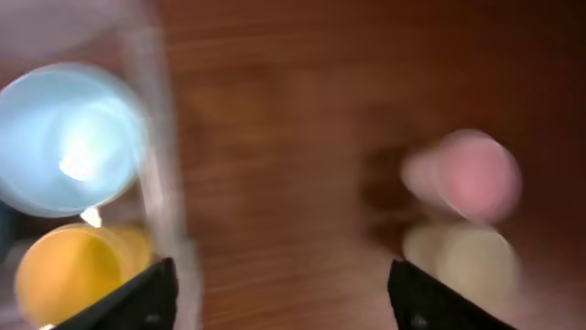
State the lateral offset of the blue bowl located at (74, 126) with respect to the gripper tips. left 20.7 centimetres
Is the tool tip closer to the pink cup located at (461, 175) or the yellow cup located at (84, 259)? the yellow cup
Is the blue bowl located at (74, 126) beyond where the jaws end up after a 26 centimetres advance along their pointing direction? Reply YES or NO. NO
